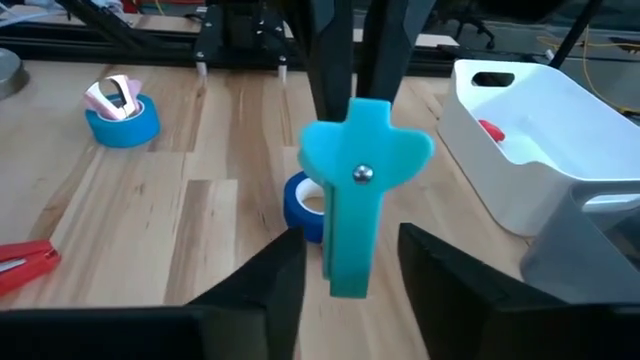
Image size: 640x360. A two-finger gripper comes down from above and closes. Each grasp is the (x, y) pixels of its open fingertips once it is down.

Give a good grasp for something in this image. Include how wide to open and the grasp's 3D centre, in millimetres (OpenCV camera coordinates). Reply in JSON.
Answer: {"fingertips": [[75, 126], [166, 108]], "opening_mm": 80, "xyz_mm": [-200, -62, 313]}

